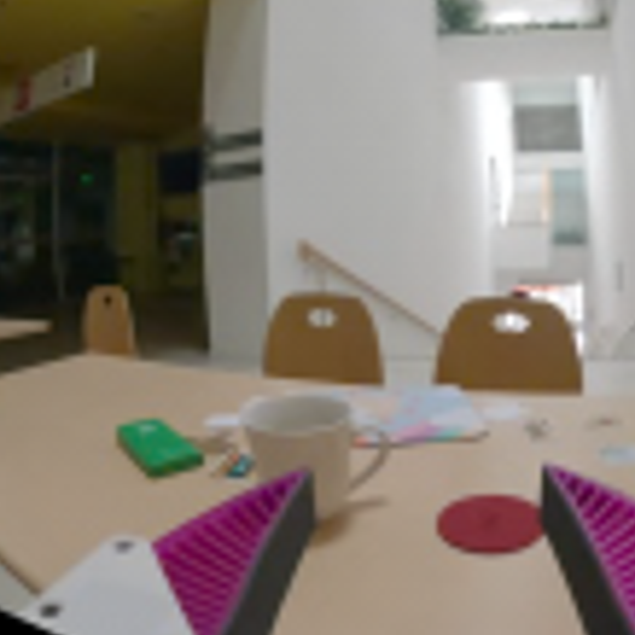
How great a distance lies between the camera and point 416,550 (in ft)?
1.154

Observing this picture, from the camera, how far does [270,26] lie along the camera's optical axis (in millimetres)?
3937

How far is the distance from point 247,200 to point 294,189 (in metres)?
0.461

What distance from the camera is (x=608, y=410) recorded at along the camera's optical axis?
573mm

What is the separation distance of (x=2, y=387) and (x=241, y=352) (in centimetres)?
394.7

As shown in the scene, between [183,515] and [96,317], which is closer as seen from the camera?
[183,515]

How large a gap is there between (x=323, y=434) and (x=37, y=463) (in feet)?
1.242

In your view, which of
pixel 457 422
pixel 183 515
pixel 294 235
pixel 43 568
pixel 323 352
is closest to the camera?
pixel 43 568

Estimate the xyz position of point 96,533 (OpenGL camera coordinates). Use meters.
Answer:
(-0.202, -0.186, -0.384)

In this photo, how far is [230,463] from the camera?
1.752 feet

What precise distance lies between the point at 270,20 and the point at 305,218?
6.150 feet

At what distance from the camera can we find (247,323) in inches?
183.78

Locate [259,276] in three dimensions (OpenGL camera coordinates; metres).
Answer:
(-0.525, 0.353, -4.500)

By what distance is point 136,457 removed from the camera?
52.5cm

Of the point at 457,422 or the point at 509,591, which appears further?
the point at 457,422

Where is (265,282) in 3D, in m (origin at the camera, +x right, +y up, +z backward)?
(-0.470, 0.301, -4.479)

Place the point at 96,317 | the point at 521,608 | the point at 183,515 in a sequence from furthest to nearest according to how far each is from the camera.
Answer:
the point at 96,317, the point at 183,515, the point at 521,608

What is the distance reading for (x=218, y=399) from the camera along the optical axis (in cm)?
76.9

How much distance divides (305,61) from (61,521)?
4746 millimetres

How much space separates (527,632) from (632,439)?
33.2 centimetres

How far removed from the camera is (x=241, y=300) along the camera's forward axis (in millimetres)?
4651

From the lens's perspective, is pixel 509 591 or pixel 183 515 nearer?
pixel 509 591

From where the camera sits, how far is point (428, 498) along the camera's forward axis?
0.432 meters
